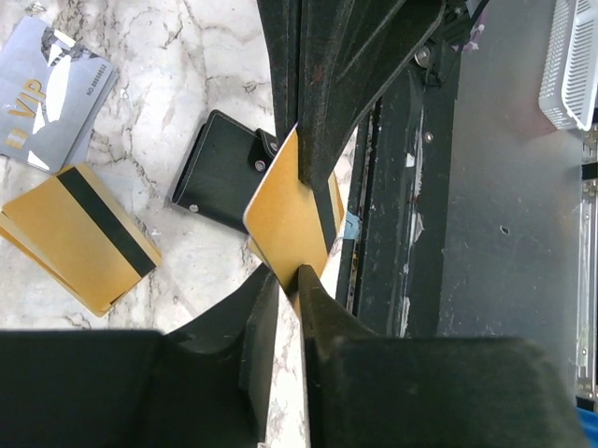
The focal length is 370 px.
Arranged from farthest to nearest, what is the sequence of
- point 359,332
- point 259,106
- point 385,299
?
point 385,299, point 259,106, point 359,332

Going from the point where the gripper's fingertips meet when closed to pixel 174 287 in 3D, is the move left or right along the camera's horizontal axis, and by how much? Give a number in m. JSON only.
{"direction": "left", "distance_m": 0.089}

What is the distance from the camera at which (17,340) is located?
0.108 feet

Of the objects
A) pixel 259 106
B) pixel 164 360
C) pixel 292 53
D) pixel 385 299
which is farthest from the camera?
pixel 385 299

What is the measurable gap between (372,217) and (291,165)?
28.5 centimetres

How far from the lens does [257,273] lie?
130 millimetres

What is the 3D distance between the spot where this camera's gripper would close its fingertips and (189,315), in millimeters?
158

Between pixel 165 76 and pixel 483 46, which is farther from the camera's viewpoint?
pixel 483 46

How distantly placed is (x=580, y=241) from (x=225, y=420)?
79.0cm

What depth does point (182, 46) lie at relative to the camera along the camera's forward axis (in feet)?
0.936

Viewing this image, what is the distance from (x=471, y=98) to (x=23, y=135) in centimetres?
50.0

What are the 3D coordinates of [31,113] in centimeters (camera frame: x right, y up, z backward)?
(-16.8, 7.2, -22.5)

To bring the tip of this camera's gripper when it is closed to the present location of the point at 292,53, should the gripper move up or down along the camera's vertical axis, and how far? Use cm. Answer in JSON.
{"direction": "up", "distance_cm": 6.8}

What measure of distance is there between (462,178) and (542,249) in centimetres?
22.7

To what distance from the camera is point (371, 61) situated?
0.125 metres

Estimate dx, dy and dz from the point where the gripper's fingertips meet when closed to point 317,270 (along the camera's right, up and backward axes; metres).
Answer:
(0.013, 0.000, -0.011)

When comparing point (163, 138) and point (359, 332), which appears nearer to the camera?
point (359, 332)

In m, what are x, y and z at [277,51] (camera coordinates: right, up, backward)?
(-0.007, 0.050, -0.104)

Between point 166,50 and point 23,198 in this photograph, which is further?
point 166,50

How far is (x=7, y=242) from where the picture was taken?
0.220 m

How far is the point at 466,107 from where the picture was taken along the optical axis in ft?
1.595

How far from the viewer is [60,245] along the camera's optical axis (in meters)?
0.231

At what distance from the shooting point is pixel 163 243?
0.270 metres

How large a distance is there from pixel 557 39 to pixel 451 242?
1.464 ft

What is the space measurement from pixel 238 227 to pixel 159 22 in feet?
0.549

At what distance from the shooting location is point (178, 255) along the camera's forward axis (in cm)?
27.6

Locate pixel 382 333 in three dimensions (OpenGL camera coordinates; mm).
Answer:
(86, -111, -386)
